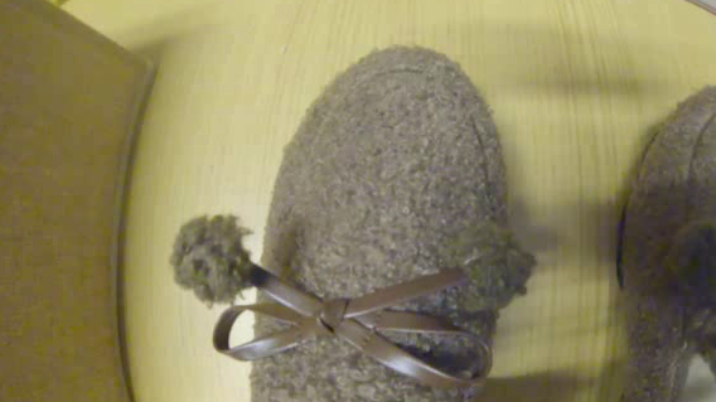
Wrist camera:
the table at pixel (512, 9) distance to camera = 19.8 cm.
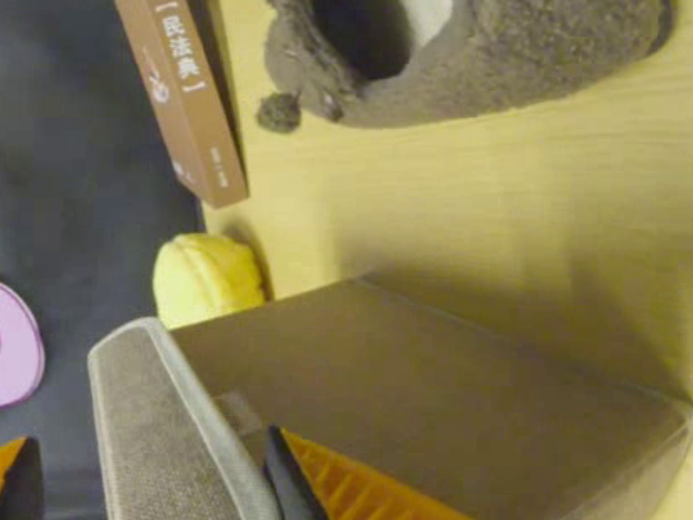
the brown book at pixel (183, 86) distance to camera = 48.7 cm.
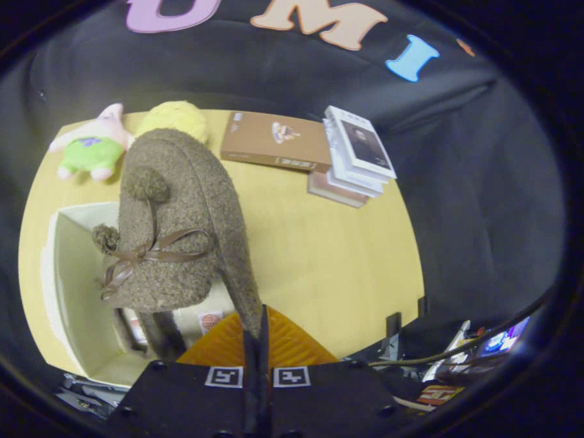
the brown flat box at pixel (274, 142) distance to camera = 46.9 cm.
